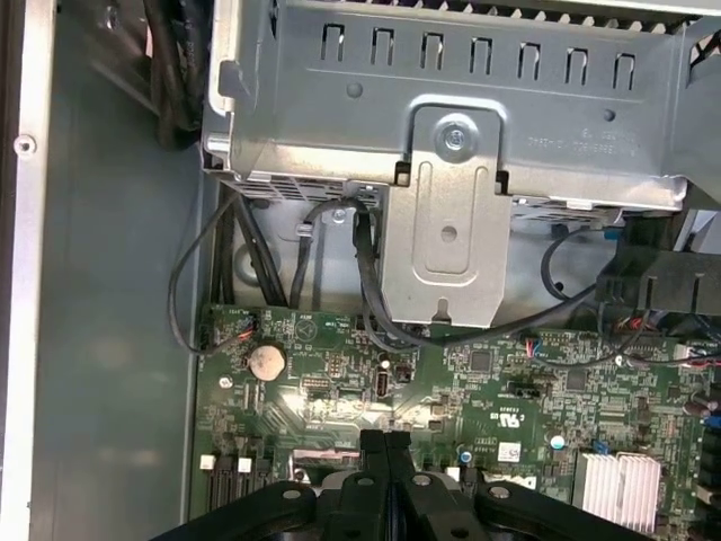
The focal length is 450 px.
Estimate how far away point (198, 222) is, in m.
0.24
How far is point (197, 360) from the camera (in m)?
0.26
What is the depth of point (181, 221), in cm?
22.0
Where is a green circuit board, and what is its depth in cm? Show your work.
Position in the image: (477, 400)
Edge pixels: (196, 410), (701, 434)
Apparent size = sqrt((701 - 196)^2 + (434 - 410)^2) = 506 px
Real size ≈ 30.1 cm
Distance from the camera = focal length * real size / apparent size = 450 * 30.1 / 506 = 26.8 cm
